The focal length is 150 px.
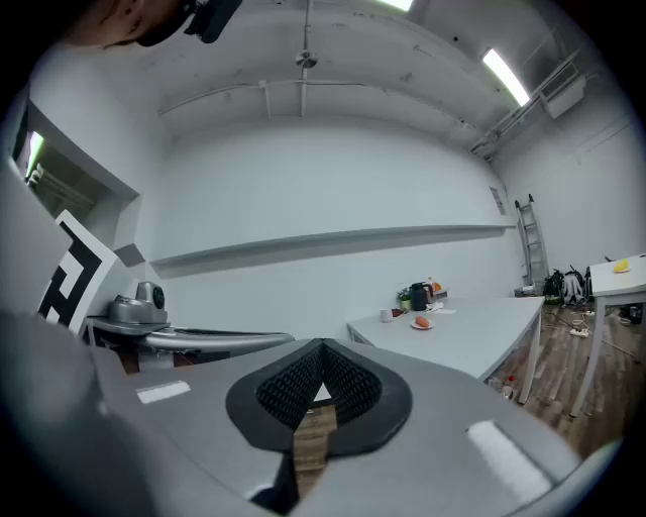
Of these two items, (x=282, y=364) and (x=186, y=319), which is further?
(x=186, y=319)

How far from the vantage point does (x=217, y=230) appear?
3.500ft

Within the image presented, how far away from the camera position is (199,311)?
1.071 metres

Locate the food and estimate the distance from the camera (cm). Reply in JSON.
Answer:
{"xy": [423, 321], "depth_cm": 72.8}

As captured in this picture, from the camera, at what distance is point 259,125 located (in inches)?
50.33

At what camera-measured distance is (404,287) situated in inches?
51.53

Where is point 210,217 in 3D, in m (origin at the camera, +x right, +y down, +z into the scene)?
(-0.935, -0.345, 1.073)

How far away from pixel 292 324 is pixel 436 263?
1554 millimetres

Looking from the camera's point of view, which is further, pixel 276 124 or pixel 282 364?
pixel 276 124

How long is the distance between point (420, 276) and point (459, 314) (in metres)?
0.667

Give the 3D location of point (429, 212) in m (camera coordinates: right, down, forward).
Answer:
(1.086, -0.479, 1.348)

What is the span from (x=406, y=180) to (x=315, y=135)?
106.4 cm

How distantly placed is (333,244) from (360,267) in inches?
11.93

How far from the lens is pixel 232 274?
1.159 meters

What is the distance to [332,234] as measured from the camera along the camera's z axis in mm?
1205

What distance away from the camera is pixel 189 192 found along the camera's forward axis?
3.522 feet

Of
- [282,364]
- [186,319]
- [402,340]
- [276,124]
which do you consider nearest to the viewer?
[282,364]

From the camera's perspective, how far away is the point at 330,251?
4.212 feet
